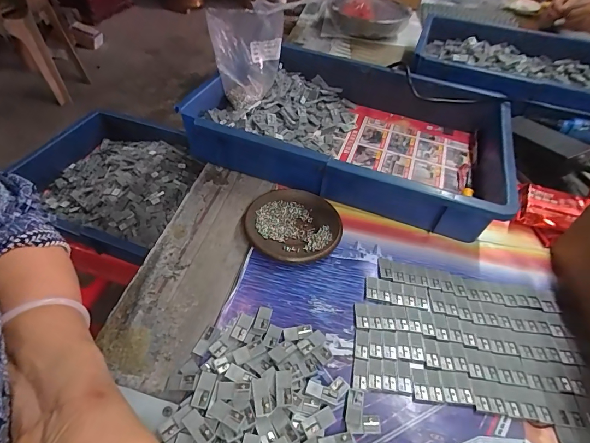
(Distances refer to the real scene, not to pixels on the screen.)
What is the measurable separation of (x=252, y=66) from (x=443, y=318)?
44.0 centimetres

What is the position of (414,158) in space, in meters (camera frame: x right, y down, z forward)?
(0.187, -0.098, 0.554)

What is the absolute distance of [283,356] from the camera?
31.5 centimetres

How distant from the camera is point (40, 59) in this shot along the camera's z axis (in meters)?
1.71

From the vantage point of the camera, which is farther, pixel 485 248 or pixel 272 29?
pixel 272 29

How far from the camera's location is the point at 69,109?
1.83m

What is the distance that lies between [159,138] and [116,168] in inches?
4.68

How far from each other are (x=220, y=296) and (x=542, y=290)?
359 millimetres

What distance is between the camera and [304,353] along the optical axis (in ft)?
1.07

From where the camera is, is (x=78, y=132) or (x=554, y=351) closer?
(x=554, y=351)

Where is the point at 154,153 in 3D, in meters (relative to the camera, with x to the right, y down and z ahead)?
(-0.279, -0.135, 0.708)

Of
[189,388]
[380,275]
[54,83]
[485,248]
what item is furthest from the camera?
[54,83]

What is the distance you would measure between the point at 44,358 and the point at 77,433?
0.219ft

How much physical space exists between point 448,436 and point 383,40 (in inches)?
34.22

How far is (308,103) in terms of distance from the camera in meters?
0.61

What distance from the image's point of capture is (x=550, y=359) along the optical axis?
0.35 m

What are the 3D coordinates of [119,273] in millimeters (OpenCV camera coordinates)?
(-313, 92, 634)

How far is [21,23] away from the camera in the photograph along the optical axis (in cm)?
160.9

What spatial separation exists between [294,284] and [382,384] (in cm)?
13.0

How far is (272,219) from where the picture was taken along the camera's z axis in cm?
43.4

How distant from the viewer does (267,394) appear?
291mm

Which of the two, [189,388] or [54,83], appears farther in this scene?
[54,83]

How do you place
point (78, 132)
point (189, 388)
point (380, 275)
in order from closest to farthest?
point (189, 388), point (380, 275), point (78, 132)
